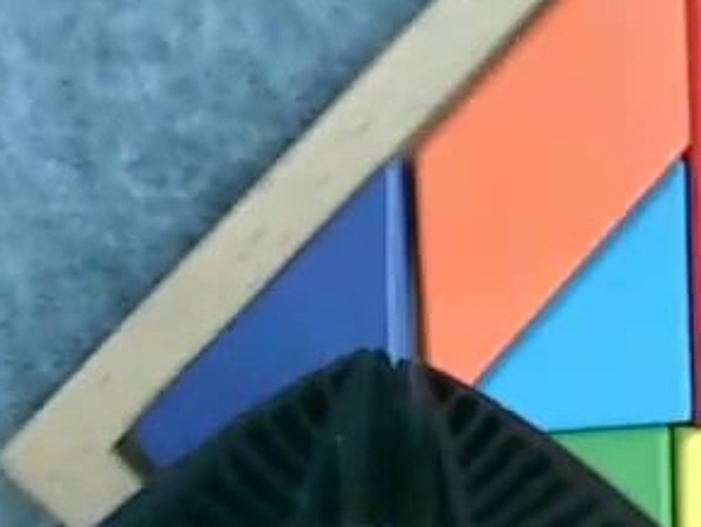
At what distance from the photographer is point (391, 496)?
4.79 inches

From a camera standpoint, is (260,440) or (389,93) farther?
(389,93)

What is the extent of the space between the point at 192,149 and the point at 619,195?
0.180 feet

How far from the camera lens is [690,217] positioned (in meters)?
0.136

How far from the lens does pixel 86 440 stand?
13.8 cm

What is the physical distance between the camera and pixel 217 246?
13.5 centimetres

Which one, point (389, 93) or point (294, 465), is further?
point (389, 93)

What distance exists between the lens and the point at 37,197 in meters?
0.142

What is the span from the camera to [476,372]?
0.448ft

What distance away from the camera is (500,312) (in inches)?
5.35

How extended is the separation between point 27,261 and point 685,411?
0.085 m

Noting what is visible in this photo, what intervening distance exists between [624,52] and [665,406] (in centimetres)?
4.5

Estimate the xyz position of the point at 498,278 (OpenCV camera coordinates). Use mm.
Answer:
(18, 2, 135)

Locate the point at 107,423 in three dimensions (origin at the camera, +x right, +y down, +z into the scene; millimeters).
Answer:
(-29, 19, 138)

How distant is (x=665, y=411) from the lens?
138 mm

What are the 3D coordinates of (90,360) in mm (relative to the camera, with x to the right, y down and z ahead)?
(-31, 11, 136)

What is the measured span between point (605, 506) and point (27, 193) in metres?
0.082

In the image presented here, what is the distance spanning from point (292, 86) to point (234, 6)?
0.041 ft

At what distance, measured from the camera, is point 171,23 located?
14.0cm

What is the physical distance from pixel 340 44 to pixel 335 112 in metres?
0.012
